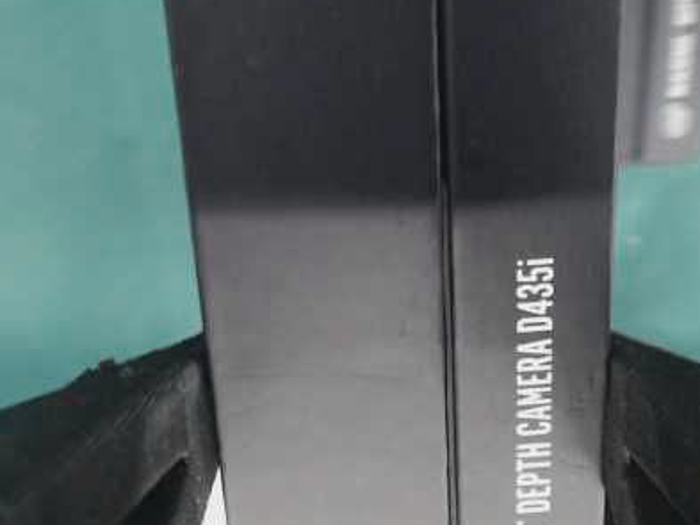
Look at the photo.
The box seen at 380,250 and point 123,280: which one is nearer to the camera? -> box seen at 380,250
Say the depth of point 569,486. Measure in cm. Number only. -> 15.3
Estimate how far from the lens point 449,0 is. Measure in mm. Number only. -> 134
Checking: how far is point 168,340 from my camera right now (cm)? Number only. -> 48.0
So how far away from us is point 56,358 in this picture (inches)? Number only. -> 18.8
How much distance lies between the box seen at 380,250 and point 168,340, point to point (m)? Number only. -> 0.348
